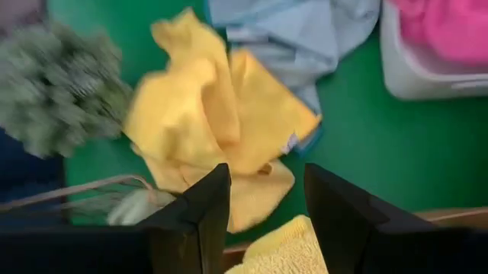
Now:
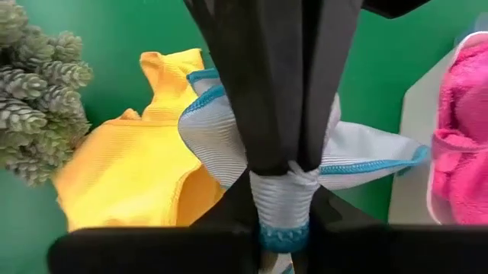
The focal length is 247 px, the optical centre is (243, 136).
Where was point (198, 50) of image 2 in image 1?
[190, 13]
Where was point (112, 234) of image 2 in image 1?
on the gripper
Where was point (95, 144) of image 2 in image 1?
[141, 101]
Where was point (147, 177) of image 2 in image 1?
[178, 102]
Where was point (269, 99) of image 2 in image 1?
moved
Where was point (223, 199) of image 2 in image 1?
on the gripper
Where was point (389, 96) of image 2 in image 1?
out of view
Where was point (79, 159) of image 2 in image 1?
[134, 114]
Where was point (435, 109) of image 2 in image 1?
out of view
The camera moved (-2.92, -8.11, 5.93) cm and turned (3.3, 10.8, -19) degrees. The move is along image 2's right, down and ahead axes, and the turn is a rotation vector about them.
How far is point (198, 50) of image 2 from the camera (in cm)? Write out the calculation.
Same point in image 1: (190, 13)
Lens distortion: small
With the camera's turn undone = (190, 13) rotated by (-3.3, -10.8, 19) degrees = (184, 7)
Disparity in y = 7 - 50 = -43 px
Pixels from centre = 7 - 136 = -129 px
Depth = (focal length * move down - pixels from centre * move ahead) / disparity = (247 * (-8.11) - (-129) * 5.93) / (-43) = (-2003.17 - (-764.97)) / (-43) = -1238.2 / (-43) = 28.8 cm
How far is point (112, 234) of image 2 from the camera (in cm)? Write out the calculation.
Same point in image 1: it moves with the camera, so can't triangulate
Depth by eye: about 3.4 cm
